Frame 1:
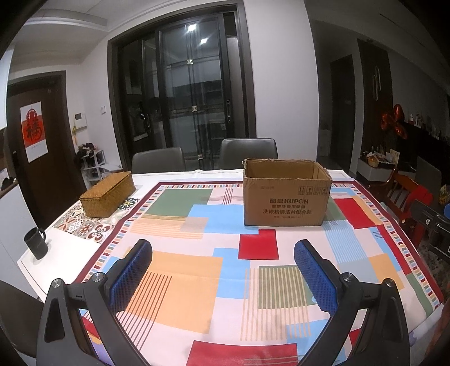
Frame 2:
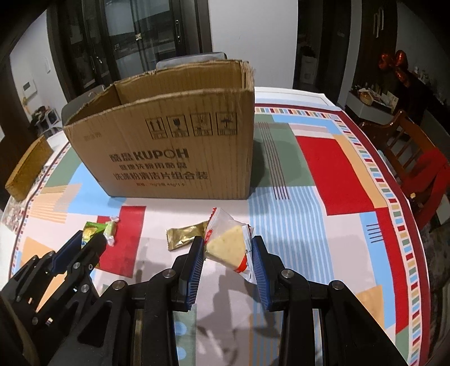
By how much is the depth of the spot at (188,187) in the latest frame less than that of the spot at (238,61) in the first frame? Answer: 105.1 cm
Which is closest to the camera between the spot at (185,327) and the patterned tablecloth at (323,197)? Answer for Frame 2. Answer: The spot at (185,327)
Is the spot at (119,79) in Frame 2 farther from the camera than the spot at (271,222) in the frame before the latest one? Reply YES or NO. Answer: YES
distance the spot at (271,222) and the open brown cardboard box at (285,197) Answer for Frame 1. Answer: 9.1 cm
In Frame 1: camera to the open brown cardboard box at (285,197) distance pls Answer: 41.5 cm
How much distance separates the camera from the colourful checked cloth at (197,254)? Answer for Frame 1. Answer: 40.5 cm
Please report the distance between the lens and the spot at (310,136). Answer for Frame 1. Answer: 140.0 cm
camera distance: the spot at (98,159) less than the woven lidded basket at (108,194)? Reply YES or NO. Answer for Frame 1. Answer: NO
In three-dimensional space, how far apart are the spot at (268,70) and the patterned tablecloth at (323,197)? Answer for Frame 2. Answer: 119.9 cm
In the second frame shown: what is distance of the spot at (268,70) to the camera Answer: 100.2 cm
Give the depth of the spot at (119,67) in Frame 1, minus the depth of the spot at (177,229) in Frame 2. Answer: 117.4 cm
